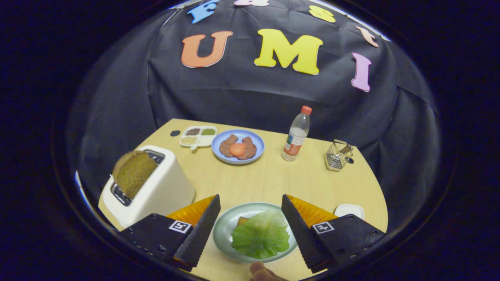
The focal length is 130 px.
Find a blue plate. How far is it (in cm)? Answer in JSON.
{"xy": [242, 134], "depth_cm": 56.2}
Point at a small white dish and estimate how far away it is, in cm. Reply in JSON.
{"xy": [346, 209], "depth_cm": 26.2}
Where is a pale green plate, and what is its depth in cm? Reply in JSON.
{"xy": [247, 210], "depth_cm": 27.1}
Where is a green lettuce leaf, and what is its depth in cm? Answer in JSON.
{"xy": [266, 234], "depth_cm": 20.3}
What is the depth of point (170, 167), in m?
0.19
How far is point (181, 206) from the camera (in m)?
0.22
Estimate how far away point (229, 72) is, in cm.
57.8
